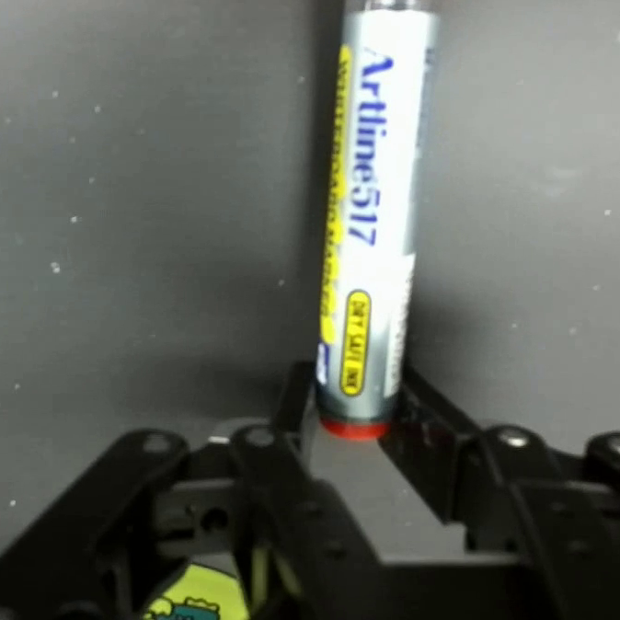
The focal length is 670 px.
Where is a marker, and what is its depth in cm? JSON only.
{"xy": [373, 198], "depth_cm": 13.6}
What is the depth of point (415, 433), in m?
0.15
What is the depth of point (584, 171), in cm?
15.3
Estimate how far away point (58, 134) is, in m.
0.15
